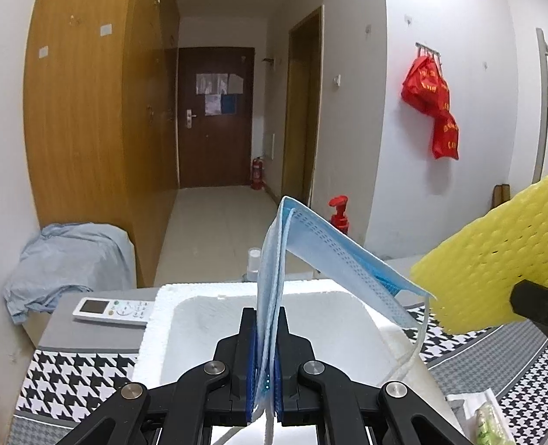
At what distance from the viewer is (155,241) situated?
1.802m

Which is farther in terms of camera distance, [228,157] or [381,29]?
[228,157]

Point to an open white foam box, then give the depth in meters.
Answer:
(191, 313), 0.193 meters

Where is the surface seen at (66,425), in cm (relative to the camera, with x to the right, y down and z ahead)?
(-24.2, 23.0, 16.9)

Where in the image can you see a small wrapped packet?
(491, 426)

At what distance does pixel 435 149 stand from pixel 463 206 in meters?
0.623

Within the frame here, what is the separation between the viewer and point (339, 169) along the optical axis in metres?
1.740

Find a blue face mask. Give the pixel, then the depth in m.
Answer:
[317,248], 0.119 m

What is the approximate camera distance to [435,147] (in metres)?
1.316

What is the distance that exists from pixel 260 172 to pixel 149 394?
3734 millimetres

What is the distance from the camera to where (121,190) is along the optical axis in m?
1.146

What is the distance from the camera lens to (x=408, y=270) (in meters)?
0.535

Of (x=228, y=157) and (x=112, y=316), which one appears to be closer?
(x=112, y=316)

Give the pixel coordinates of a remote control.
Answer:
(113, 311)

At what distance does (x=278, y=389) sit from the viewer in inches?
2.78

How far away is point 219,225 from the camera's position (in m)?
2.571

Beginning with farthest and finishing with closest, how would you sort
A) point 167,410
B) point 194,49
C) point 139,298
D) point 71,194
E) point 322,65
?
point 194,49
point 322,65
point 71,194
point 139,298
point 167,410

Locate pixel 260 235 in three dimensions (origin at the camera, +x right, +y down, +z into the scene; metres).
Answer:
(-0.125, 0.119, 2.409)

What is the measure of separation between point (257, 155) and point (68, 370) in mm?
3737

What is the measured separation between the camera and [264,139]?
3.637 meters

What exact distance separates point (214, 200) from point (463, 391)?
10.632 feet
